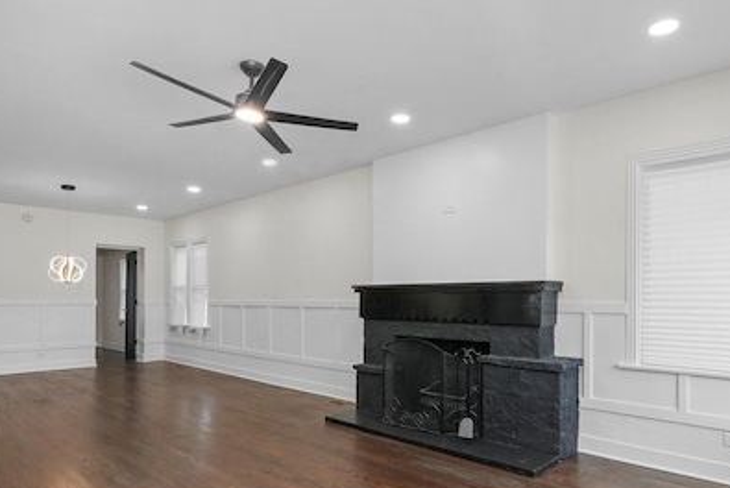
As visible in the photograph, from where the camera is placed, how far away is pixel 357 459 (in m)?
3.73

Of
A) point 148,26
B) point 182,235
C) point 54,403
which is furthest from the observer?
point 182,235

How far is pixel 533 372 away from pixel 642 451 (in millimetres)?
967

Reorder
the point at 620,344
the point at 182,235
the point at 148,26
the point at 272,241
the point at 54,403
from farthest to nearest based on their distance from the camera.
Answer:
1. the point at 182,235
2. the point at 272,241
3. the point at 54,403
4. the point at 620,344
5. the point at 148,26

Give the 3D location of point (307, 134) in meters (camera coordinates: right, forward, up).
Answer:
(-0.51, 4.84, 1.02)

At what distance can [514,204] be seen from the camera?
4246 millimetres

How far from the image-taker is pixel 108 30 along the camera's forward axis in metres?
3.07

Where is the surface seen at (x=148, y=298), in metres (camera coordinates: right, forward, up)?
(-4.15, 9.87, -1.12)

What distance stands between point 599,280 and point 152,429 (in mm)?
4222

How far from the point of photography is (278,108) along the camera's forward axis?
4164mm

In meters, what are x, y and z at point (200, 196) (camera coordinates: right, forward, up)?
(-2.45, 7.80, 0.67)

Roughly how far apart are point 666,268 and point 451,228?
1.89 metres

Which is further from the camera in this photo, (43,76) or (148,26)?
(43,76)

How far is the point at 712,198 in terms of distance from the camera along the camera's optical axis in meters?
3.33

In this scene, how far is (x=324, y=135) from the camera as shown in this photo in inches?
192

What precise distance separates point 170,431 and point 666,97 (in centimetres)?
501

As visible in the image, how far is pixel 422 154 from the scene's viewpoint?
16.7 feet

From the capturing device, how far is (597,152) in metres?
3.88

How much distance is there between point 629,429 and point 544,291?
48.5 inches

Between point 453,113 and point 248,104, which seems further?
point 453,113

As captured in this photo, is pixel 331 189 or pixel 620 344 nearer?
pixel 620 344

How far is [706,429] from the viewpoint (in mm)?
3121

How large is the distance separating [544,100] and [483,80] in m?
0.64
